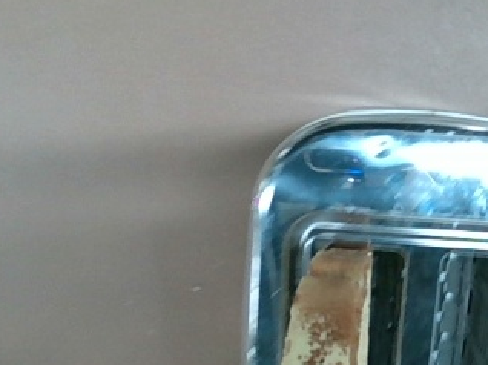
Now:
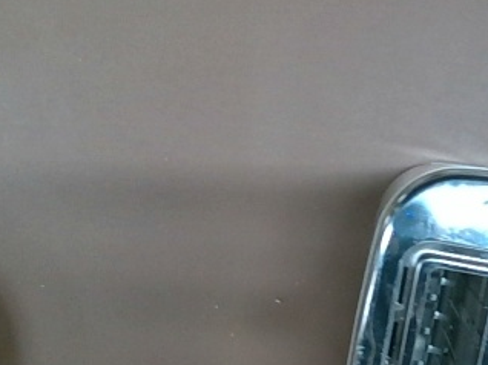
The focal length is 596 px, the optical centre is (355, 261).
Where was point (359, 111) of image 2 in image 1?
[259, 58]
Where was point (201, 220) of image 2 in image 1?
[96, 206]
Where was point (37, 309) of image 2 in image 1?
out of view
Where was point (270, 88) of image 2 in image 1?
[151, 42]
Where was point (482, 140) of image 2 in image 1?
[406, 77]
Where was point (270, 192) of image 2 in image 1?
[169, 165]
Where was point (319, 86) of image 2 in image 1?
[208, 34]
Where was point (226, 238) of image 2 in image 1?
[127, 224]
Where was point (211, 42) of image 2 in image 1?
out of view
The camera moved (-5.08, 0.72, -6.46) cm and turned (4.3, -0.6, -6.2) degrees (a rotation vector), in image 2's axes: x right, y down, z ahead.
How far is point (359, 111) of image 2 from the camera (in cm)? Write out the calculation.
Match in image 1: (259, 58)
Lens distortion: small
Without the rotation = (259, 58) rotated by (-4.3, 0.6, 6.2) degrees = (287, 98)
Disparity in x = 287 - 359 = -72 px
Pixels from centre = 287 - 355 = -68 px
Depth = (focal length * move right - pixels from centre * move ahead) / disparity = (596 * (-5.08) - (-68) * (-6.46)) / (-72) = (-3027.68 - 439.28) / (-72) = -3466.96 / (-72) = 48.2 cm
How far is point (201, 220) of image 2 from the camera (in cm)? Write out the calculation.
Match in image 1: (96, 206)
Lens distortion: small
Without the rotation = (96, 206) rotated by (-4.3, 0.6, 6.2) degrees = (110, 224)
Disparity in x = 110 - 201 = -91 px
Pixels from centre = 110 - 355 = -245 px
Depth = (focal length * move right - pixels from centre * move ahead) / disparity = (596 * (-5.08) - (-245) * (-6.46)) / (-91) = (-3027.68 - 1582.7) / (-91) = -4610.38 / (-91) = 50.7 cm
